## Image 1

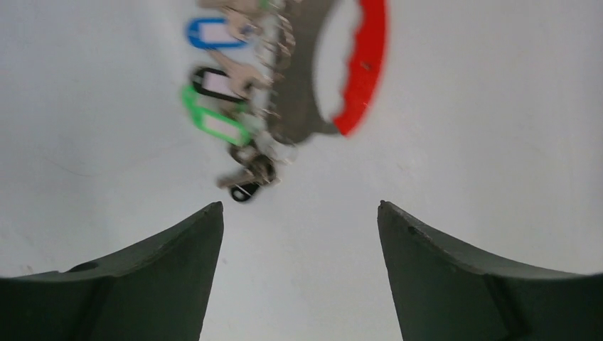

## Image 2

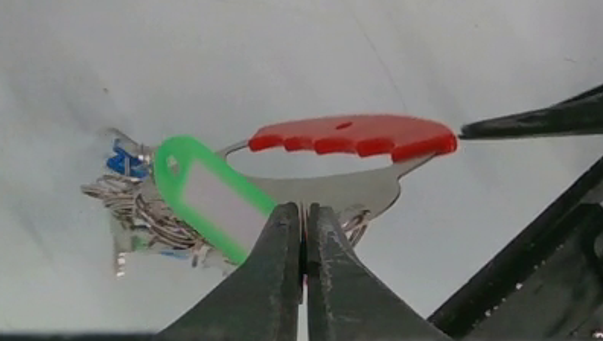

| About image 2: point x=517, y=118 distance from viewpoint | 21.8 cm. |
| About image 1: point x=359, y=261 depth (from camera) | 29.4 cm. |
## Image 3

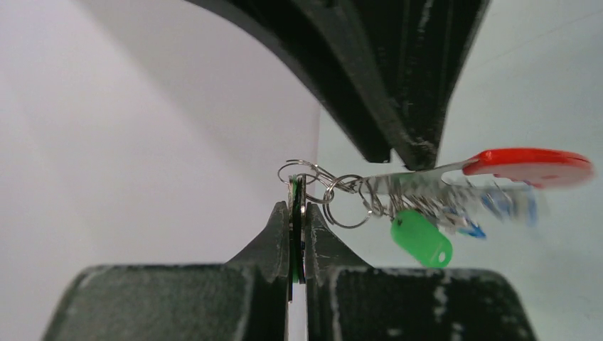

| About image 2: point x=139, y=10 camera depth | 36.7 cm. |
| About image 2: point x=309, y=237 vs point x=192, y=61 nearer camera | Point x=309, y=237. |
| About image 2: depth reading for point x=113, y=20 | 36.1 cm. |
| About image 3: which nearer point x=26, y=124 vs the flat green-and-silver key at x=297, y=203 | The flat green-and-silver key at x=297, y=203. |
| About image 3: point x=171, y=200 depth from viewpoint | 64.1 cm. |
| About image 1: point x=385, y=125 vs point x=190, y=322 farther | Point x=385, y=125. |
